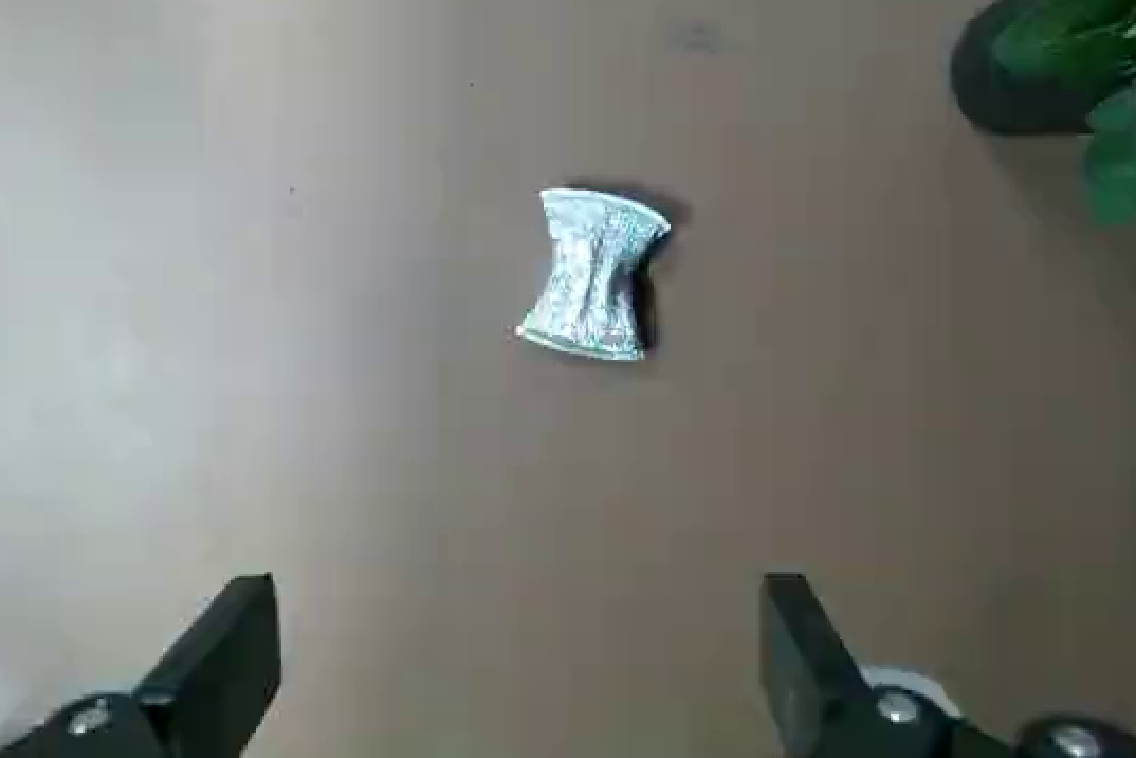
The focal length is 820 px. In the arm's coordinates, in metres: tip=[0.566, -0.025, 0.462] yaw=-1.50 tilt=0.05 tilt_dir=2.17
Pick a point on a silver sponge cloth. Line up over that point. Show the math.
Silver sponge cloth: at (591, 272)
Going straight down, the gripper lands at: (586, 286)
Error right in the picture ~ 0.004 m
Error up in the picture ~ 0.011 m
Picture right, in the arm's axes = (cos(yaw), sin(yaw)) = (cos(-1.50), sin(-1.50)) = (0.071, -0.997)
Picture up, in the arm's axes = (-sin(yaw), cos(yaw)) = (0.997, 0.071)
Move = error right * picture right + error up * picture up = 0.004 * (0.071, -0.997) + 0.011 * (0.997, 0.071) = (0.011, -0.003) m
New position = tip + move = (0.566, -0.025) + (0.011, -0.003) = (0.577, -0.028) m
Distance to move = sqrt(0.011**2 + (-0.003)**2) = 0.011 m
Already lined up (within 0.02 m)? 0.011 < 0.02, so yes
